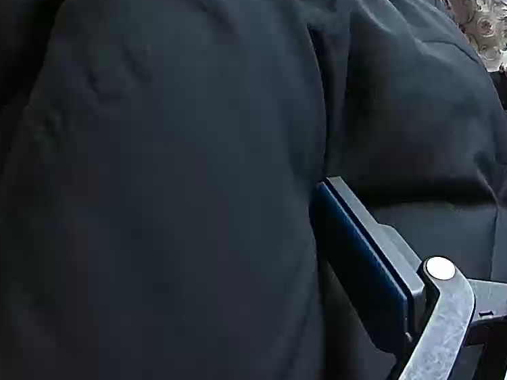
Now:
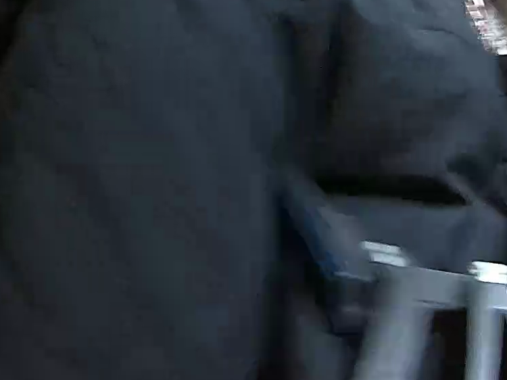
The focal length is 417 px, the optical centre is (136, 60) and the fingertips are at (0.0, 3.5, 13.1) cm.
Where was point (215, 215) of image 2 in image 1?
[259, 227]
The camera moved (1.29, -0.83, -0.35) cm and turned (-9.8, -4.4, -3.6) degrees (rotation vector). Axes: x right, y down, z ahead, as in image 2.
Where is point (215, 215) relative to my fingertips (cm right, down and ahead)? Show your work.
Match in image 1: (259, 227)
Lens distortion: too large to triangulate
Depth ≈ 7.5 cm
Right of the camera ≈ 1.5 cm
Down from the camera ≈ 3.0 cm
From the fingertips = (right, down, depth) − fingertips = (1.5, 3.0, 7.5) − (0.0, 3.5, 13.1) = (1.5, -0.5, -5.6) cm
If I closed now, would that point be between the fingertips? no
